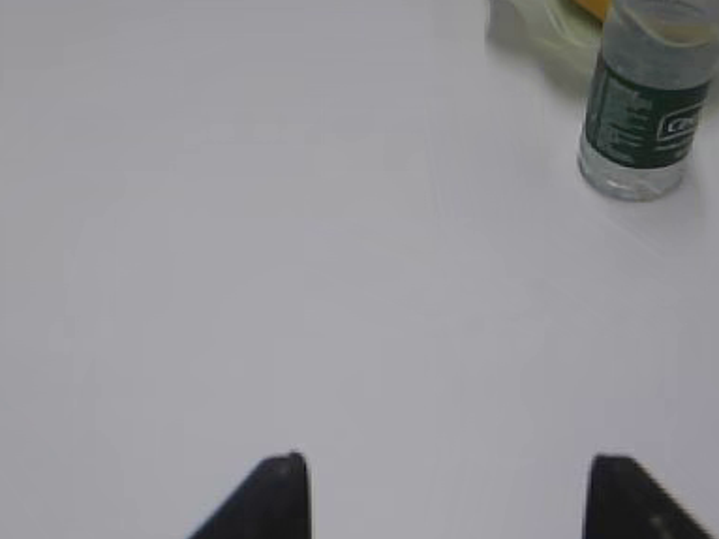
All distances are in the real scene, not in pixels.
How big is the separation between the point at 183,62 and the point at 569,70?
24.1 centimetres

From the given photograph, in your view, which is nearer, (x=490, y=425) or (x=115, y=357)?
(x=490, y=425)

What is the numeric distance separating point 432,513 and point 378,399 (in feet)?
0.198

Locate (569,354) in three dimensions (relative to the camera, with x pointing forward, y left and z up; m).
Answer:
(0.428, -0.099, -0.040)

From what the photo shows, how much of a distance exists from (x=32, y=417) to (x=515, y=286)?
0.752ft

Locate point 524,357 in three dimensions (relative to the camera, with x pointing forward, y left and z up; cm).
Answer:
(42.6, -7.7, -4.1)

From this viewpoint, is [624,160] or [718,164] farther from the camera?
[718,164]

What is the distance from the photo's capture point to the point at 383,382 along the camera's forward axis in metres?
0.419

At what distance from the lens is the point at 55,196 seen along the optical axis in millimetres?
504

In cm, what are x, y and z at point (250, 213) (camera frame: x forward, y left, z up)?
(49.4, 5.7, 3.0)

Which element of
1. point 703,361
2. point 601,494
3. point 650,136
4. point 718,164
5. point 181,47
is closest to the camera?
point 601,494

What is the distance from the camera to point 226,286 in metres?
0.460

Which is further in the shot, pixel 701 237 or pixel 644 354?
pixel 701 237

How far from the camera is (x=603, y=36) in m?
0.456

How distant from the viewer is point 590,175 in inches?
19.69

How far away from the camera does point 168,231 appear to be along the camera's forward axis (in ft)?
1.593

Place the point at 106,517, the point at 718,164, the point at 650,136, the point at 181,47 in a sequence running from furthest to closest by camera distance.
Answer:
the point at 181,47
the point at 718,164
the point at 650,136
the point at 106,517

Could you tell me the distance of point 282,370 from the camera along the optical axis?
1.392ft

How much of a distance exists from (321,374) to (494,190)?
15.2 centimetres

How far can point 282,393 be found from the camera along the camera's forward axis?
1.367 feet

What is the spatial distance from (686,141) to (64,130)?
344mm

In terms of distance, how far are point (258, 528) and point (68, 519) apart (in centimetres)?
30.9

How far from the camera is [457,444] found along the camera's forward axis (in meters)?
0.397
